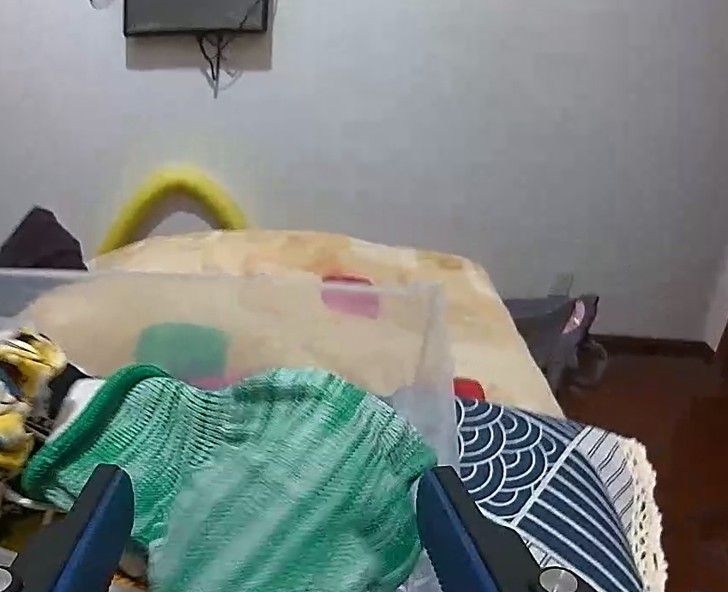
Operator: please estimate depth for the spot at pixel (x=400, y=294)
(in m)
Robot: 0.23 m
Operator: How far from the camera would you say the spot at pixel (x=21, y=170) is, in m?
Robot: 1.36 m
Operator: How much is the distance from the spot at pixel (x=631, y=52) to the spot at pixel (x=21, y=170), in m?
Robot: 1.97 m
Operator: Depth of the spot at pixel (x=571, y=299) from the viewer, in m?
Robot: 1.58 m
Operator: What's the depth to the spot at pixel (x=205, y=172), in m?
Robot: 1.47 m
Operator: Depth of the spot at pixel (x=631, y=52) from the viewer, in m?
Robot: 1.46 m
